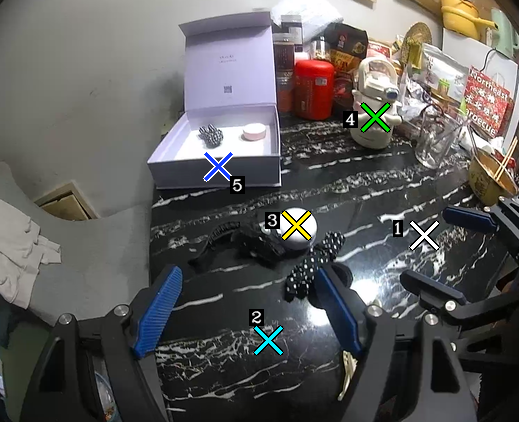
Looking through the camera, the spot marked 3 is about 25 cm away.
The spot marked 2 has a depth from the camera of 19 cm.
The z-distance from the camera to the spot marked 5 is 32 cm.
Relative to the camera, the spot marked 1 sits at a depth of 26 cm.
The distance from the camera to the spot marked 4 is 34 cm.
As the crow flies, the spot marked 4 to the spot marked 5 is 31 cm.
